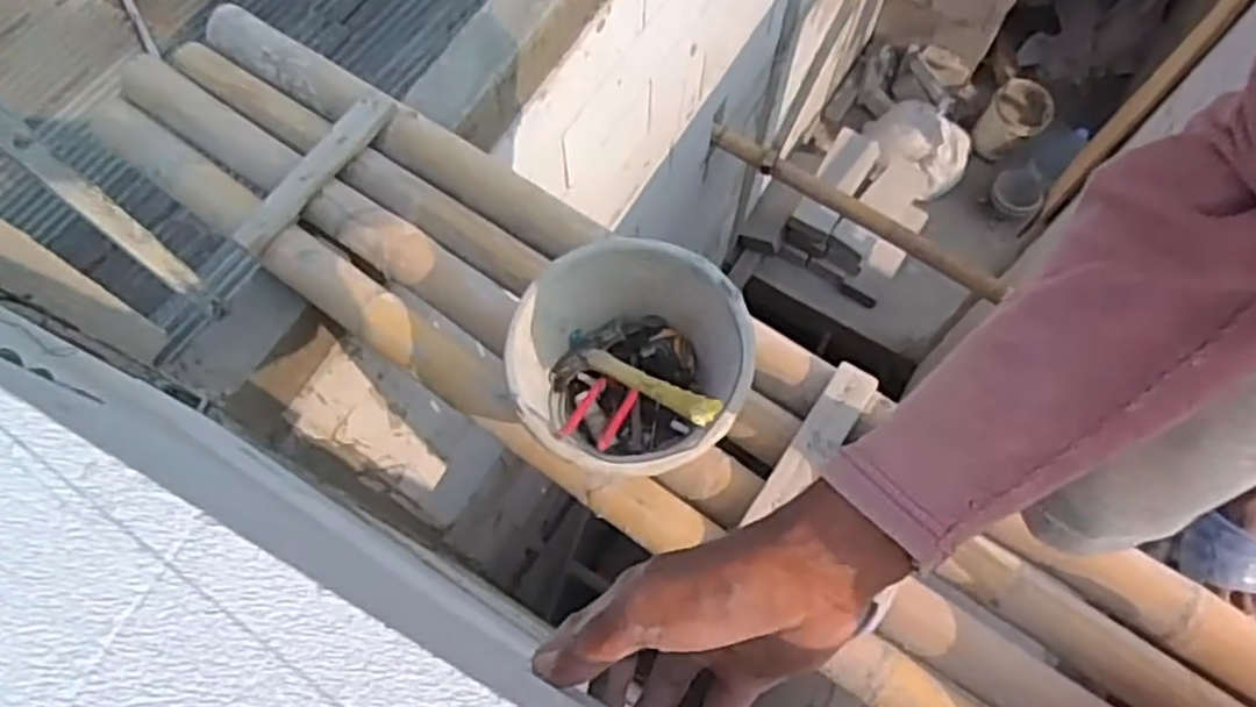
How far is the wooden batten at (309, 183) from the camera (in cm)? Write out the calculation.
Opposite edges: (386, 98), (241, 247)
Real span: about 27.8 cm
Apparent span = sqrt((386 - 241)^2 + (247 - 98)^2) = 208 px
Focal length: about 850 px
Distance from the camera = focal length * real span / apparent span = 850 * 27.8 / 208 = 113.6 cm
